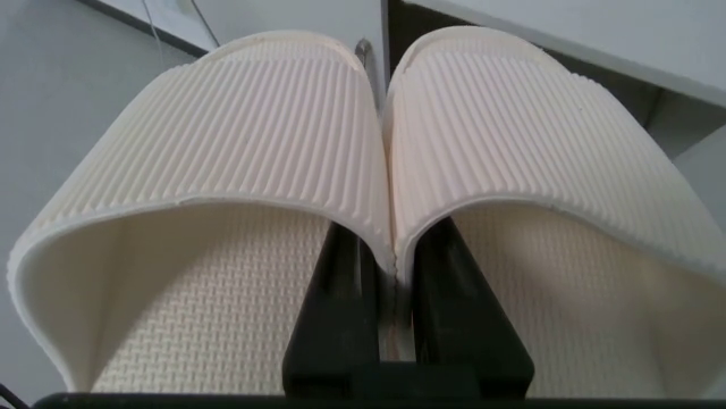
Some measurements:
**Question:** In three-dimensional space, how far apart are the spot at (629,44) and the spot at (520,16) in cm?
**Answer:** About 8.5 centimeters.

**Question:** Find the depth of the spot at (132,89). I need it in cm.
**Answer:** Maybe 138.0 centimeters.

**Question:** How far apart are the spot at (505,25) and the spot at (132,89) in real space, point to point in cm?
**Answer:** 147.3 centimeters

